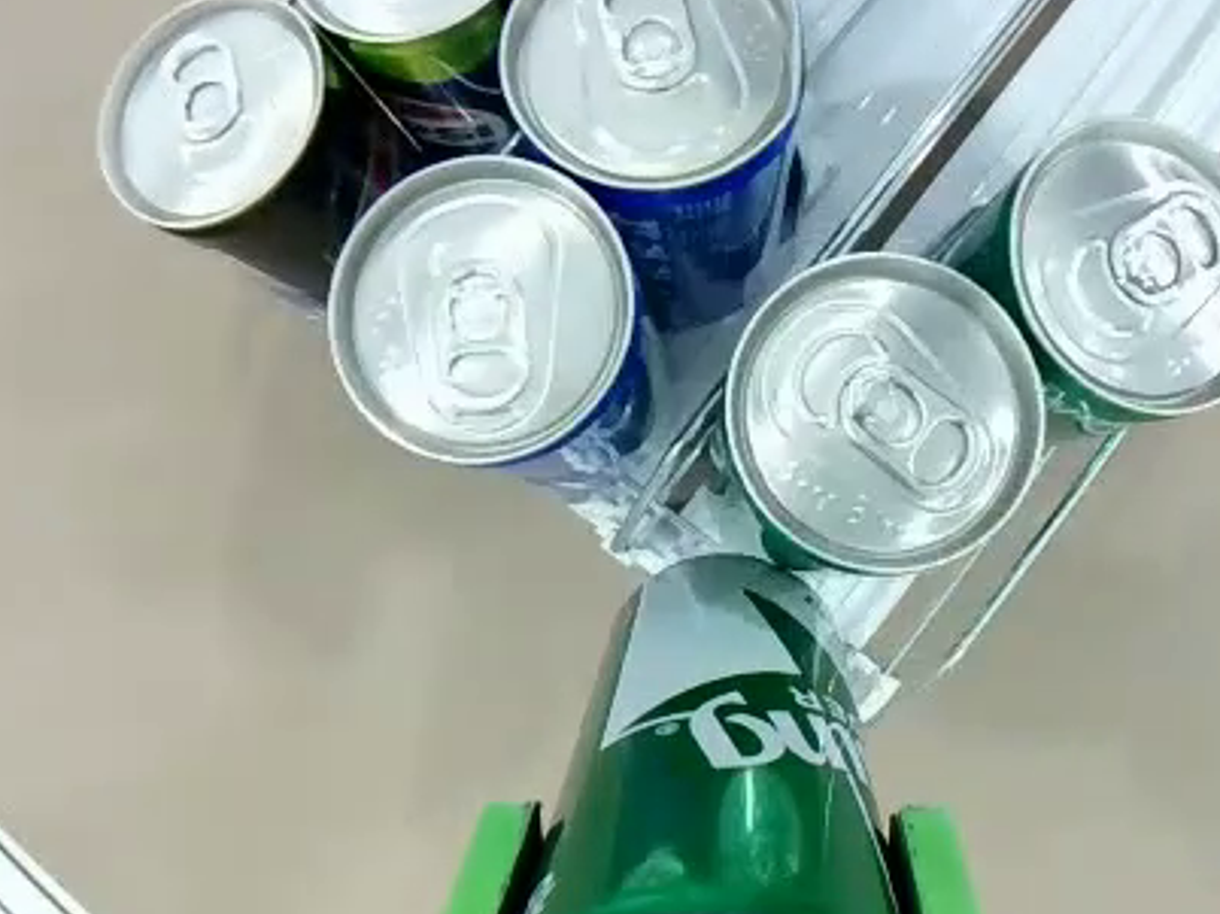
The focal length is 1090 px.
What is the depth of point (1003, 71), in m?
0.299
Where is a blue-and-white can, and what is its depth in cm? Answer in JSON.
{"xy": [490, 350], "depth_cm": 17.2}
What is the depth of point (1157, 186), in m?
0.165
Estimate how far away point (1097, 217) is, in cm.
16.4
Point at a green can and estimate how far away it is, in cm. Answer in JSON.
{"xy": [1130, 253], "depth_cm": 16.5}
